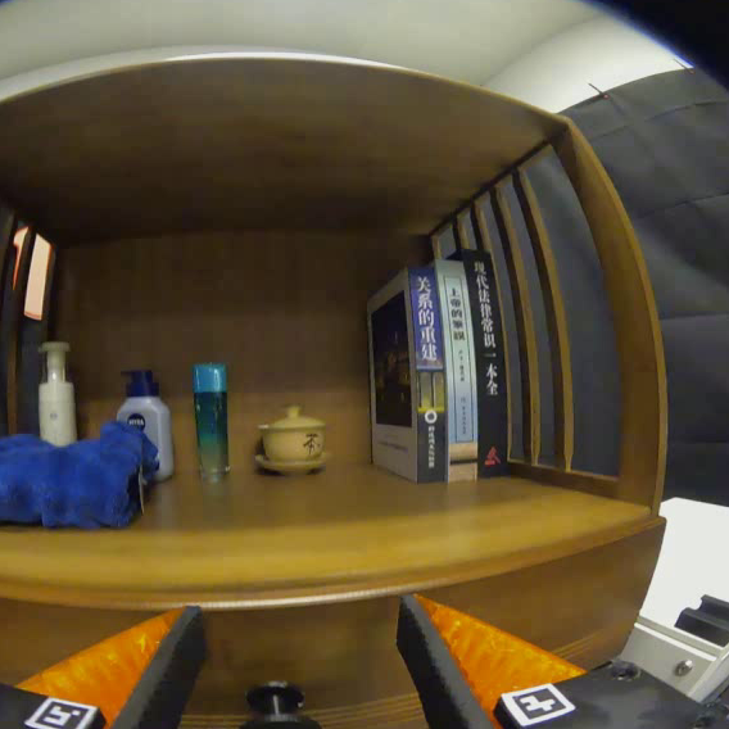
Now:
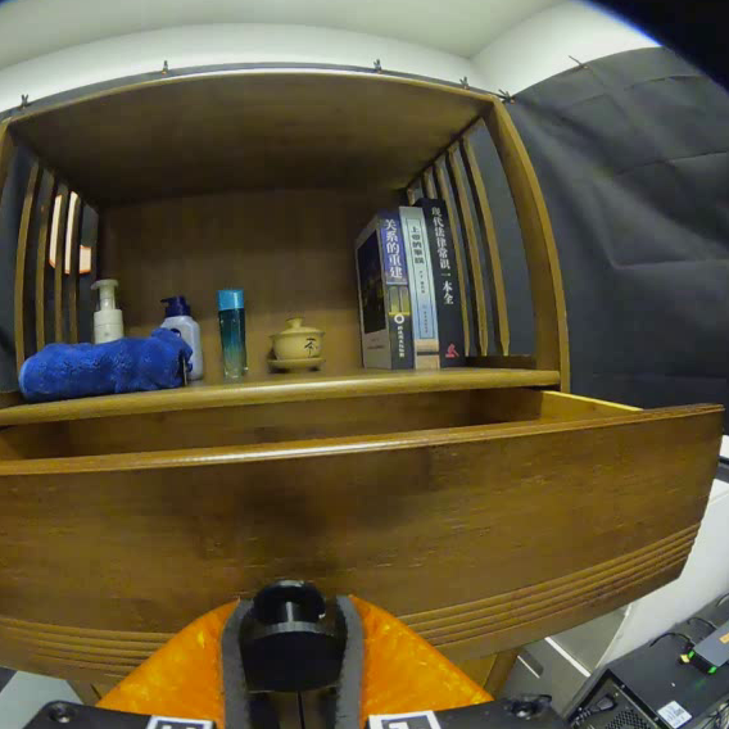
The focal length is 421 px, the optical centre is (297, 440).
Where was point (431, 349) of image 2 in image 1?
[468, 456]
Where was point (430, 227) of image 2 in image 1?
[473, 290]
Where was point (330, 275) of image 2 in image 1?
[337, 344]
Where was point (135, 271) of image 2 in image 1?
[94, 330]
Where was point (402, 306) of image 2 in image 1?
[435, 399]
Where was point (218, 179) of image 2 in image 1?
[204, 214]
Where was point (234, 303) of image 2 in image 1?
[214, 383]
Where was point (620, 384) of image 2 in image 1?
hidden
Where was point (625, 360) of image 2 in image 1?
hidden
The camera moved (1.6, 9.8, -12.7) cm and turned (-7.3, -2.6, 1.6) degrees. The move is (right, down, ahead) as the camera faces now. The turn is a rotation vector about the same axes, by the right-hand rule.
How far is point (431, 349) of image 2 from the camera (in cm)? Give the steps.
In image 1: (468, 456)
Lens distortion: too large to triangulate
Depth ≈ 51.7 cm
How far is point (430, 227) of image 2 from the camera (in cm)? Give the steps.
In image 1: (473, 290)
Lens distortion: too large to triangulate
Depth ≈ 48.1 cm
